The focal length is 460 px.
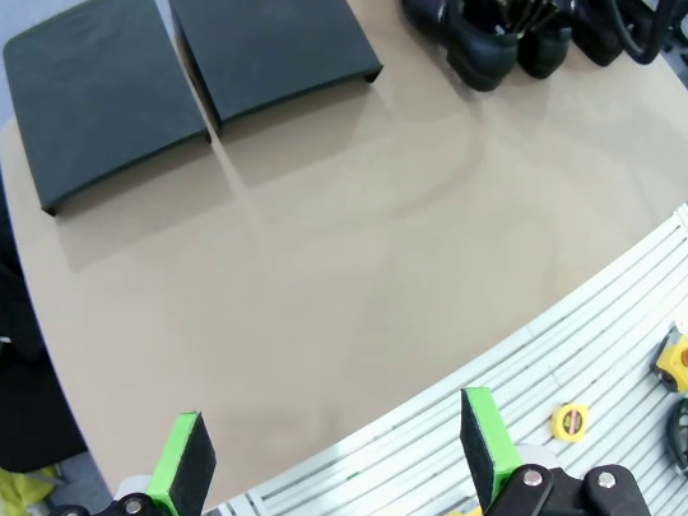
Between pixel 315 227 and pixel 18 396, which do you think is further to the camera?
pixel 18 396

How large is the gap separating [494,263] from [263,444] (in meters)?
0.348

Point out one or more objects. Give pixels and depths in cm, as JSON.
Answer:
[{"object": "white slatted rack", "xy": [530, 387], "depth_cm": 66.0}, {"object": "red stop button", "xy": [680, 353], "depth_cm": 64.5}, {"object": "yellow tape roll", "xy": [571, 419], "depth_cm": 62.9}]

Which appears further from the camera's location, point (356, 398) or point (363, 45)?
point (363, 45)

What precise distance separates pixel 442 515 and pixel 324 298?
0.370 metres

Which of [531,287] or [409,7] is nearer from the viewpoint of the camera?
[531,287]

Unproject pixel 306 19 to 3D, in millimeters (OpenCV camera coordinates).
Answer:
(-45, -303, 536)

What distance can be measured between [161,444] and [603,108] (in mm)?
814

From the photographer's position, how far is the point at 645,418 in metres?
0.665

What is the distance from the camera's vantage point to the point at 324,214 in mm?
549

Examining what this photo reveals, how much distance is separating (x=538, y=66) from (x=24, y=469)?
1.339 metres

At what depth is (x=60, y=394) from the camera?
889 mm

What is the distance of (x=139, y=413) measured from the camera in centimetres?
45.2

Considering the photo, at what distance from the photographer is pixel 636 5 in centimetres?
68.6

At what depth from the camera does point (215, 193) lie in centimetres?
54.0

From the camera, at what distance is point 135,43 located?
480mm

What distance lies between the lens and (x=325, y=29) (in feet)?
1.773

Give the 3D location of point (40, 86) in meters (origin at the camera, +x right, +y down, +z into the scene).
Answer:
(-0.364, -0.214, 0.451)
